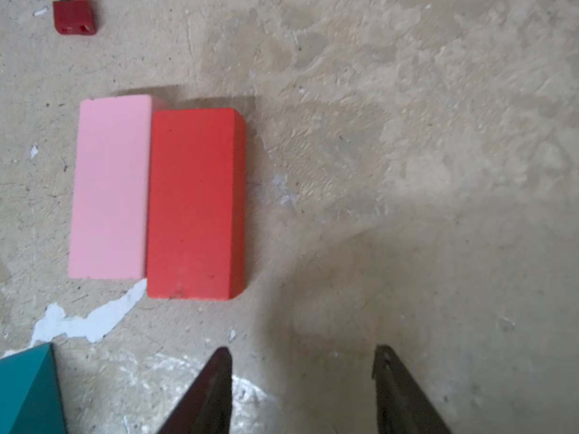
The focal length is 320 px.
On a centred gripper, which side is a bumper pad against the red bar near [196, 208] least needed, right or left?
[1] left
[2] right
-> 2
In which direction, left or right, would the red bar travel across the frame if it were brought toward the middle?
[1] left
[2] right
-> 2
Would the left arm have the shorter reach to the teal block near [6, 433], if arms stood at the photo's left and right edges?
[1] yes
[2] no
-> 1
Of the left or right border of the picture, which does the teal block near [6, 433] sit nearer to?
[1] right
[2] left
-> 2
